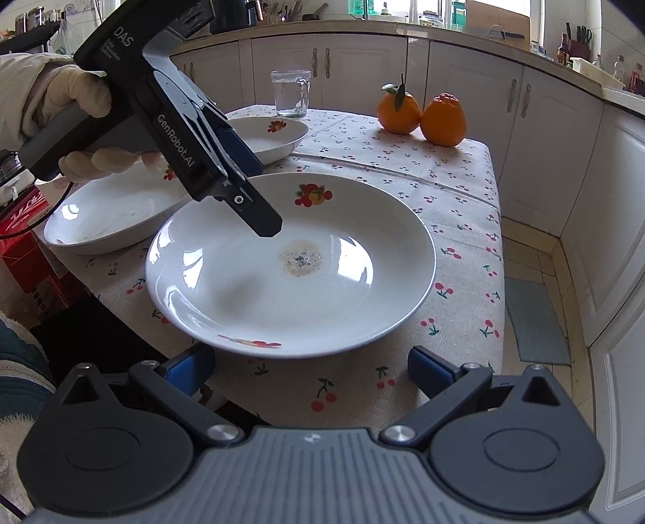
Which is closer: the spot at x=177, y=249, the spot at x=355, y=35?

spot at x=177, y=249

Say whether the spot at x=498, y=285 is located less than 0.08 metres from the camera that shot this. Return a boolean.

false

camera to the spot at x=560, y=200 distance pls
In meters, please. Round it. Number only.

0.92

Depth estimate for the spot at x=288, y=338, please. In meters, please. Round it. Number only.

0.15

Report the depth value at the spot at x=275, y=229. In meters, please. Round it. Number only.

0.18

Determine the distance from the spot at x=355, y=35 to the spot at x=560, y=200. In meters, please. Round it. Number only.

1.09

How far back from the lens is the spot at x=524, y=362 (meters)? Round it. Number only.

0.71

